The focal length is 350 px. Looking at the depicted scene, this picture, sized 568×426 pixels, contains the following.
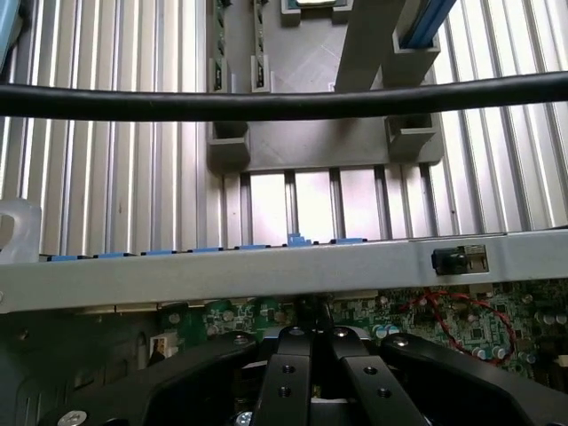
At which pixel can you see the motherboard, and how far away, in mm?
[461,323], 261 mm

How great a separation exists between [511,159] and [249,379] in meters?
0.310

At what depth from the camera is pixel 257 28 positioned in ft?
1.002

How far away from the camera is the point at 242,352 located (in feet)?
0.343

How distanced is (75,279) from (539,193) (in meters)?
0.348

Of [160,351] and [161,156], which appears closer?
[160,351]

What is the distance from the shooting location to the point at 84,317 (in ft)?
0.594

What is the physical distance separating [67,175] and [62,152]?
0.076 ft

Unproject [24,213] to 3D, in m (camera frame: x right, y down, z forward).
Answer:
(-0.122, -0.002, 0.162)

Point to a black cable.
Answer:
[266,101]

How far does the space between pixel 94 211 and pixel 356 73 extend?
24.7 cm

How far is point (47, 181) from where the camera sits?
0.999 feet

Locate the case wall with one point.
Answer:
(266,265)

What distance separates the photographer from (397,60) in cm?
28.3

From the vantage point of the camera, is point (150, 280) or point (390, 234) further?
point (390, 234)

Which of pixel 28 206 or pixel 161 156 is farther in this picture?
pixel 161 156

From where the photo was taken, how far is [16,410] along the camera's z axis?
0.136m

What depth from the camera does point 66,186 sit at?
303mm

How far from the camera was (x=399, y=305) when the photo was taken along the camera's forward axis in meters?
0.264

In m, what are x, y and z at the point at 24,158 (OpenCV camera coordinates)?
(-0.232, -0.053, 0.310)
